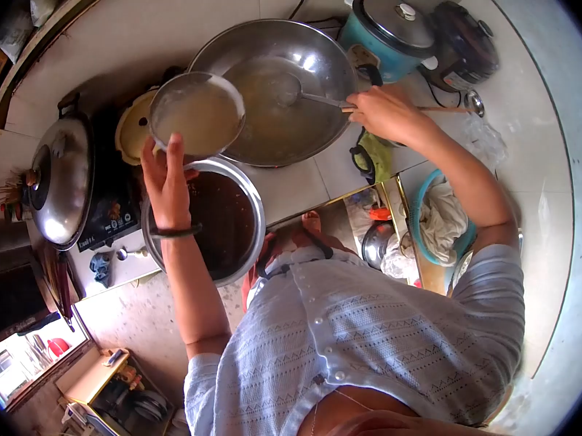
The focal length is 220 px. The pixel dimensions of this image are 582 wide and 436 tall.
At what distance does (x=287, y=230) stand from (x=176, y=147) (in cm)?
120.0

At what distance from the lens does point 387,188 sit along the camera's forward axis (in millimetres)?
1042

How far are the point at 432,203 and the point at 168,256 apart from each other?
652mm

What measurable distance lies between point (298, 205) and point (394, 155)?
1.029 feet

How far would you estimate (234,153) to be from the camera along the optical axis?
44.7 centimetres

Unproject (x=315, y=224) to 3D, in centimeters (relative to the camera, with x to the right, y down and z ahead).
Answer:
(15.7, 3.9, 142.3)

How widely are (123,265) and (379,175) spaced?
0.817 m

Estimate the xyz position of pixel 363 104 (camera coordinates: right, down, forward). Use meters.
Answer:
(0.104, -0.161, 0.278)

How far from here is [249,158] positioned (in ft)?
1.507

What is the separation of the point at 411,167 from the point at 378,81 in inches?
13.48

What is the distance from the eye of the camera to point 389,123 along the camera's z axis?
0.256m

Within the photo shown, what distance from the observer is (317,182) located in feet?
1.941

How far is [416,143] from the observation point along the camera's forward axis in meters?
0.242

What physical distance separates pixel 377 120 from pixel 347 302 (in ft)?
0.781

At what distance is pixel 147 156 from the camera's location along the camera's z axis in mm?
240

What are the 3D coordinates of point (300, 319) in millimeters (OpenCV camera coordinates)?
(11, 118, 243)

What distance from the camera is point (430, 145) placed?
0.233 metres

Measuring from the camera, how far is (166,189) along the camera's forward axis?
0.224m
